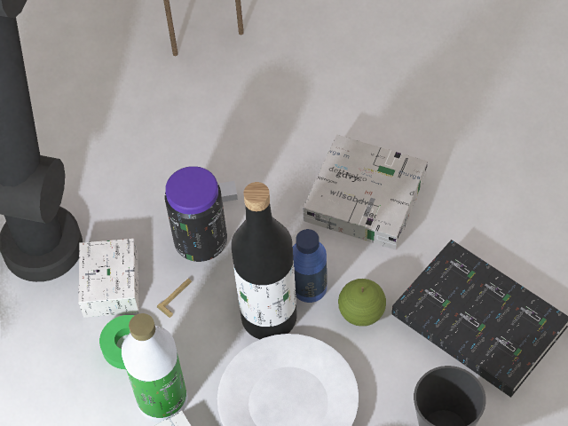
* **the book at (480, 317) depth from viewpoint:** 1.7 m
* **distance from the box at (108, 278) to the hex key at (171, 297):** 0.1 m
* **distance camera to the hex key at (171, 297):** 1.8 m
